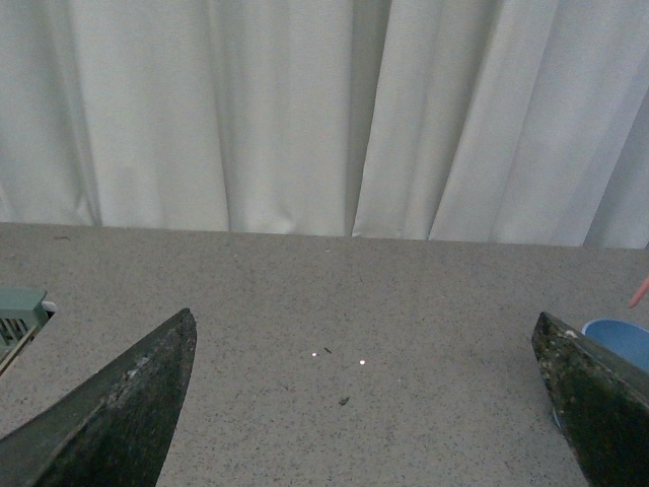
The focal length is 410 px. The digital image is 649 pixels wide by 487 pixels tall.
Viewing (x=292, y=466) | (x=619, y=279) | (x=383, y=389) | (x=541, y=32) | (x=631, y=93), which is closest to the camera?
(x=292, y=466)

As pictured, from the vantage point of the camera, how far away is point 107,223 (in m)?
0.647

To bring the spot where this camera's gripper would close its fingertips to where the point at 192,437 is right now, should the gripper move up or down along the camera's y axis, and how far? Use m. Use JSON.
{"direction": "down", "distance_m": 0.151}

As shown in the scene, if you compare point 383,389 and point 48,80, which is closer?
point 383,389

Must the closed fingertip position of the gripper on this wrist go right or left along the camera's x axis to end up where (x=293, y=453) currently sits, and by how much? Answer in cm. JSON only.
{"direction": "left", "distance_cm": 3.8}

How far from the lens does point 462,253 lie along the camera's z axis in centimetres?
64.3

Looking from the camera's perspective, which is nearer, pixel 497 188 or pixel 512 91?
pixel 512 91

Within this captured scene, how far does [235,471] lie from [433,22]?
1.746 feet

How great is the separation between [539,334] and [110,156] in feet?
2.068

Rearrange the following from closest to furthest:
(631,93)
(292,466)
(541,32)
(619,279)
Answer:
(292,466) < (541,32) < (631,93) < (619,279)

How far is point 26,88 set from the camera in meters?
0.540

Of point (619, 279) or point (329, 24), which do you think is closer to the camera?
point (329, 24)

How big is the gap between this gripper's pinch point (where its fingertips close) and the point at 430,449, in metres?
0.321

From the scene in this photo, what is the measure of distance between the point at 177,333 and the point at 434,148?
0.559m

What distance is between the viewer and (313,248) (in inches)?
24.82

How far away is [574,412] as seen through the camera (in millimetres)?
84

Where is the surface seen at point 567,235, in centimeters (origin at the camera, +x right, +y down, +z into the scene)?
(40.2, -2.3, 66.5)

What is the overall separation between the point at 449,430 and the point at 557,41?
48.3 cm

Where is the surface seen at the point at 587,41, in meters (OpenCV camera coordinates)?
(0.329, -0.261, 0.502)

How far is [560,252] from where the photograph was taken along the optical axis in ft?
2.159

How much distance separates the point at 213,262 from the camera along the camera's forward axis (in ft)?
1.922

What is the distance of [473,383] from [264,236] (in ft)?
1.224

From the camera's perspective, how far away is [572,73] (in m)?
0.522

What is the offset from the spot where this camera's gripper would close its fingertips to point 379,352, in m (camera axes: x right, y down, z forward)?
(0.052, 0.098, 0.357)

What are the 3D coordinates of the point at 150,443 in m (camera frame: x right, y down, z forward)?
(-0.034, 0.038, 0.078)

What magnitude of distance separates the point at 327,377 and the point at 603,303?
1.340 feet

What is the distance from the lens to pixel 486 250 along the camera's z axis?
2.140ft
